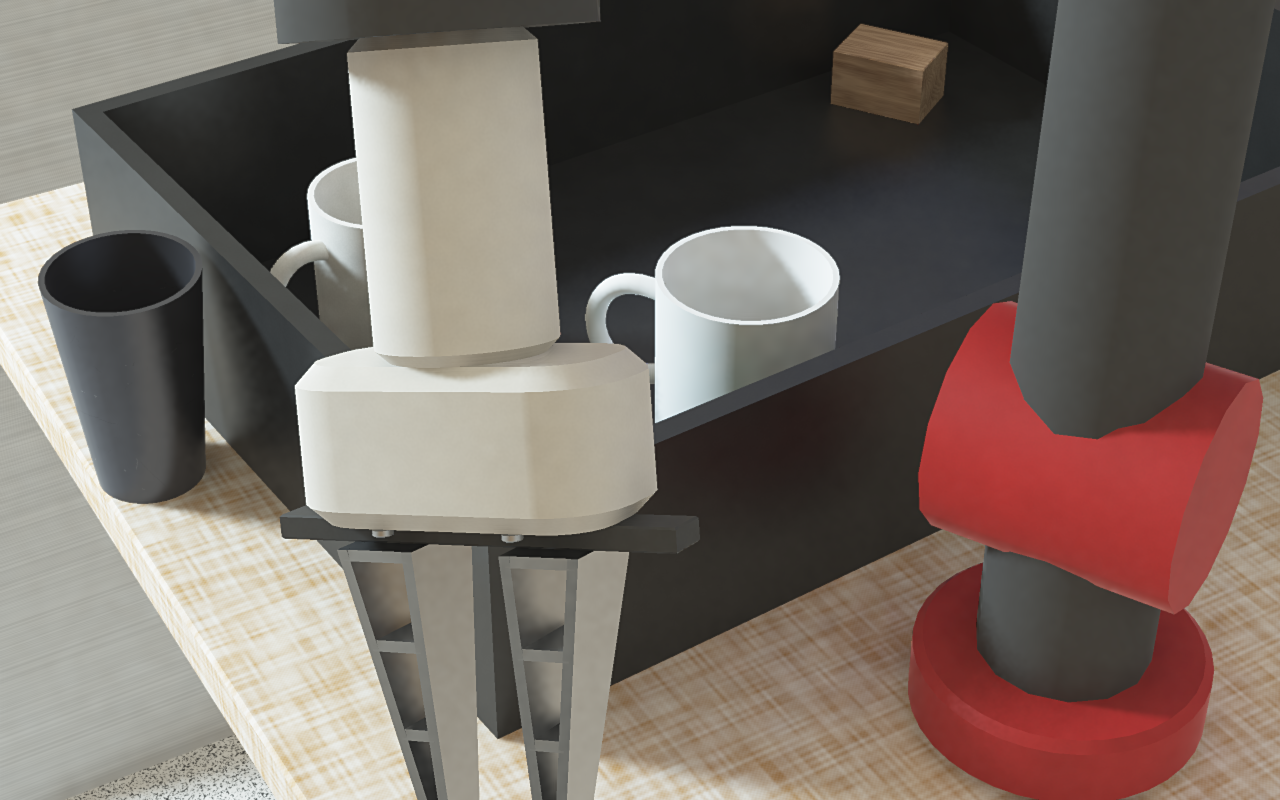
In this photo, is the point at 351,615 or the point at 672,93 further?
the point at 672,93

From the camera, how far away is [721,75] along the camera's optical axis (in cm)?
136.3

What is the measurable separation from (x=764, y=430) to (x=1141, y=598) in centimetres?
17.4

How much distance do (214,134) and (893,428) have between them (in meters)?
0.413

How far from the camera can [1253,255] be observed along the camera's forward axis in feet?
3.559

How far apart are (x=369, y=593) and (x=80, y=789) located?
1556 millimetres

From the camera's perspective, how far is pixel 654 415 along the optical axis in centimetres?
111.3

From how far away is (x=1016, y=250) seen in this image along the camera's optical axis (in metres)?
1.241

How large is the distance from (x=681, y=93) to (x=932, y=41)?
6.26 inches

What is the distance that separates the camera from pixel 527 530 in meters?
0.495

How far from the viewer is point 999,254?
1.237 m

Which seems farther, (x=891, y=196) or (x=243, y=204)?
(x=891, y=196)

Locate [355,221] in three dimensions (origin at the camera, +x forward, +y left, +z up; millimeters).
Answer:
(1130, 144, 90)

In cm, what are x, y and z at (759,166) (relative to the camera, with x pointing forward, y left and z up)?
(131.7, -7.1, 13.8)

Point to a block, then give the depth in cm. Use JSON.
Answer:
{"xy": [889, 73], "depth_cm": 134.9}

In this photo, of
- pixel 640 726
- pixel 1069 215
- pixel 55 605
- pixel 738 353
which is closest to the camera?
pixel 1069 215

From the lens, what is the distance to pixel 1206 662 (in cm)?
91.9

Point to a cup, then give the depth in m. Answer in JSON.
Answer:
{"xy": [133, 357], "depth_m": 1.002}

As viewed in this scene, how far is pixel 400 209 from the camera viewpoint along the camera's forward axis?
19.34 inches
